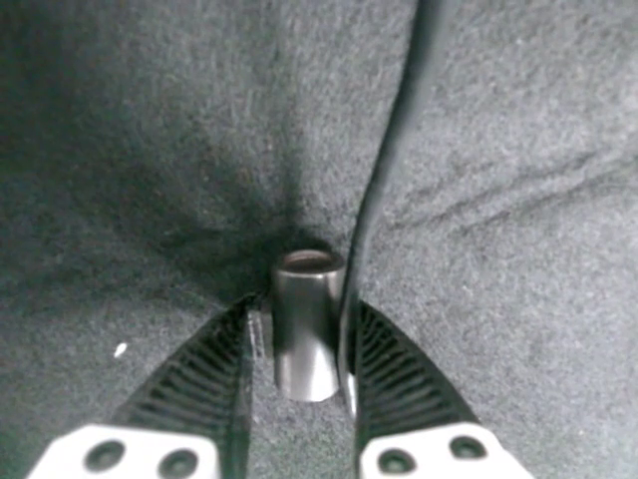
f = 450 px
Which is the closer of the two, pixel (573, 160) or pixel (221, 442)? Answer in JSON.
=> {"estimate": "pixel (221, 442)"}
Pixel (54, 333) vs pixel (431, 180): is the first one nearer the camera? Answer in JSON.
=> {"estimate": false}
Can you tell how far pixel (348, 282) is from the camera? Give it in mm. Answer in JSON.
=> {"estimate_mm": 113}
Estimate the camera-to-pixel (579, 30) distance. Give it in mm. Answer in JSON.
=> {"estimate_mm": 91}
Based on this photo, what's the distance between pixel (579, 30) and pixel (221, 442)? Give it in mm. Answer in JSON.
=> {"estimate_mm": 105}
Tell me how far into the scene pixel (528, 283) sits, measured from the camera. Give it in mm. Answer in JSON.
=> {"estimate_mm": 116}
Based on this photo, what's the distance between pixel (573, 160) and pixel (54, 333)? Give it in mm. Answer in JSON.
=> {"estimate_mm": 144}
